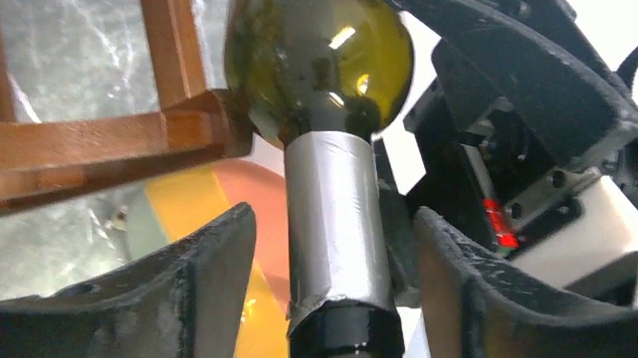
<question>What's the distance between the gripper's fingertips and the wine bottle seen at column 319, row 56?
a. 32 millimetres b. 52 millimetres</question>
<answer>b. 52 millimetres</answer>
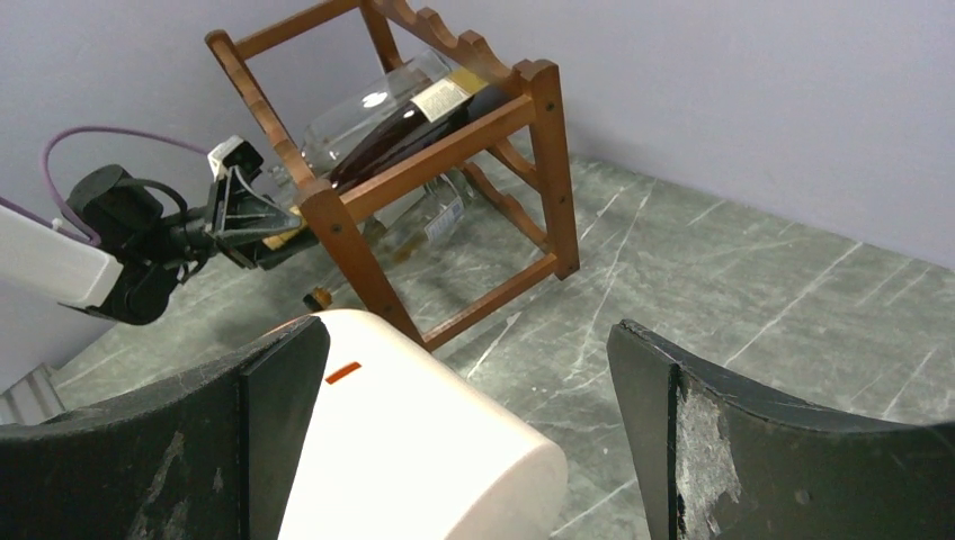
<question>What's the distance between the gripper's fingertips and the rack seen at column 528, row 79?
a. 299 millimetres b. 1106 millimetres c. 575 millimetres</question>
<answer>a. 299 millimetres</answer>
